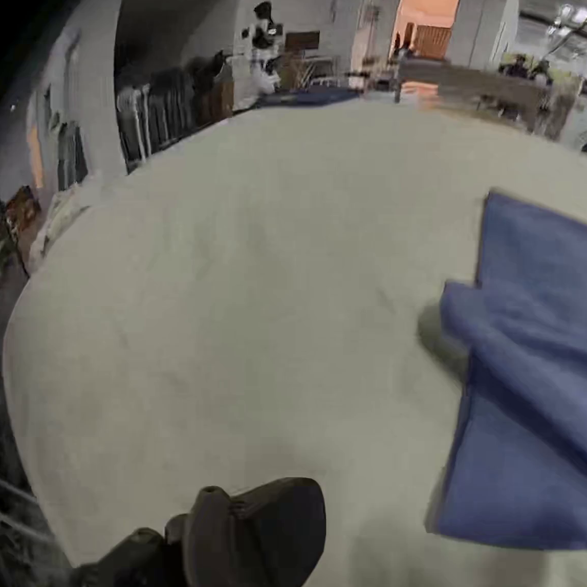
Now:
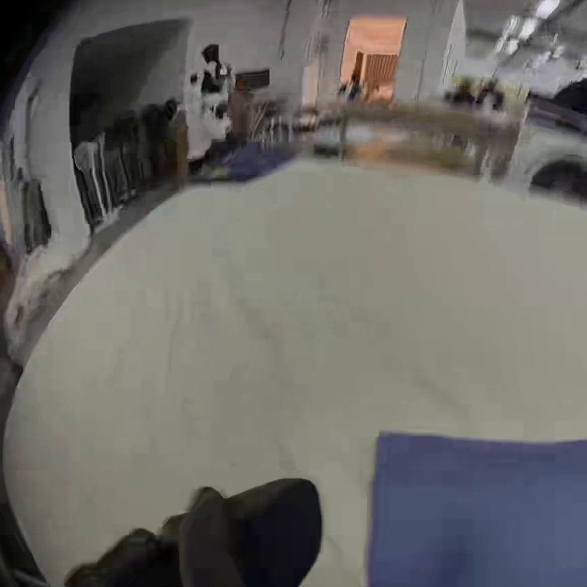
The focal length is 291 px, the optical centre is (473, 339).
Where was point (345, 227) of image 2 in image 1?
[421, 133]
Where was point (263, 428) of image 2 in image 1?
[342, 228]
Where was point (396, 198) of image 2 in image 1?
[464, 126]
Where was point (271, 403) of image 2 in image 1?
[353, 214]
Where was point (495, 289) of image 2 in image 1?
[559, 191]
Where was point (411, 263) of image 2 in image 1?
[484, 161]
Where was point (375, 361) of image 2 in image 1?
[458, 203]
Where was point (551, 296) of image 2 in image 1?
out of view
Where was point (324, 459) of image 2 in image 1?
[405, 253]
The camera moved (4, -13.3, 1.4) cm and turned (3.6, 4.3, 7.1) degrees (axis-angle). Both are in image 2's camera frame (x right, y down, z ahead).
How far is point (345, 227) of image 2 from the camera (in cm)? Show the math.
Same point in image 1: (421, 133)
Lens distortion: too large to triangulate
Depth by eye: about 40.9 cm
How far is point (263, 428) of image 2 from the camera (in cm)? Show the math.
Same point in image 1: (342, 228)
Lens distortion: too large to triangulate
Depth by eye: about 19.0 cm
